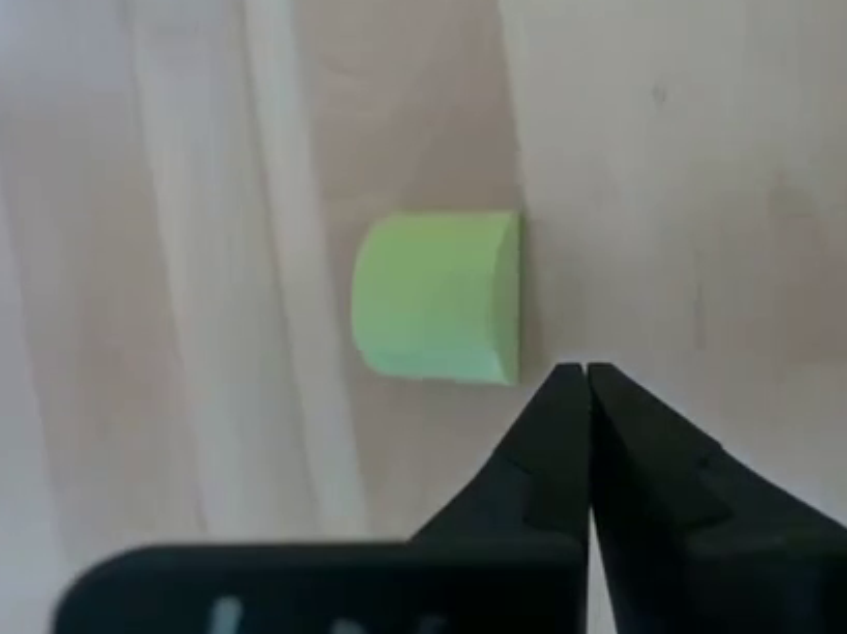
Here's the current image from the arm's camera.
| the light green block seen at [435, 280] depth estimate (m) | 0.13 |
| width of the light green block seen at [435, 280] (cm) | 3 |
